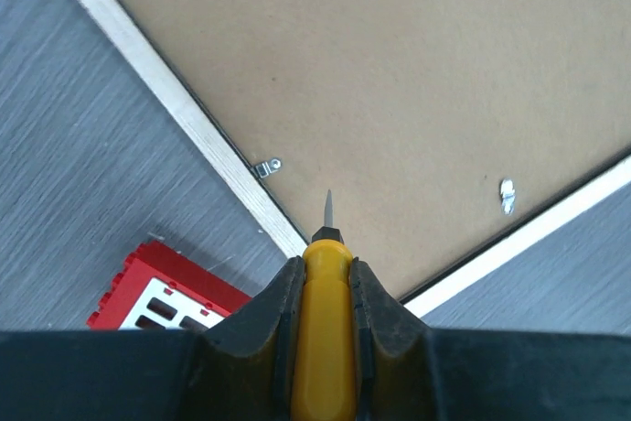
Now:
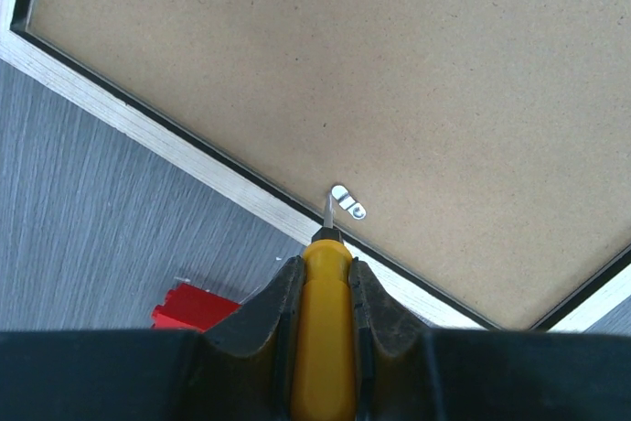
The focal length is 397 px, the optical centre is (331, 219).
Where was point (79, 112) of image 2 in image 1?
[110, 49]
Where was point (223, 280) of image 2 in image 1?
[198, 244]
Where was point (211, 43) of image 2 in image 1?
[266, 28]
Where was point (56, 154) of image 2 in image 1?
[66, 82]
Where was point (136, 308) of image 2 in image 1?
[90, 261]
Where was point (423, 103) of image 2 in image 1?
[418, 122]
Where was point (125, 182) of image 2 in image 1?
[132, 127]
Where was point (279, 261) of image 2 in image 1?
[260, 234]
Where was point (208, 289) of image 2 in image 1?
[179, 251]
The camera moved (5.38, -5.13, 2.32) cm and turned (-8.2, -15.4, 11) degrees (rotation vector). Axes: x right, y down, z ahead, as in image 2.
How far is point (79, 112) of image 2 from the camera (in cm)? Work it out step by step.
Match in image 1: (110, 49)
Lens distortion: small
Corrected for the turn = (110, 49) rotated by (8.2, 15.4, -11) degrees = (194, 36)
Parallax in x = 194 - 79 = 115 px
Pixels from centre = 194 - 331 = -137 px
Depth = (focal length * move right - pixels from centre * move ahead) / parallax = (397 * 5.38 - (-137) * 2.32) / 115 = (2135.86 - (-317.84)) / 115 = 2453.7 / 115 = 21.3 cm
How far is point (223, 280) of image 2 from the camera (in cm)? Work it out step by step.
Match in image 1: (198, 244)
Lens distortion: small
Corrected for the turn = (198, 244) rotated by (8.2, 15.4, -11) degrees = (310, 201)
Parallax in x = 310 - 223 = 87 px
Pixels from centre = 310 - 331 = -21 px
Depth = (focal length * move right - pixels from centre * move ahead) / parallax = (397 * 5.38 - (-21) * 2.32) / 87 = (2135.86 - (-48.72)) / 87 = 2184.58 / 87 = 25.1 cm
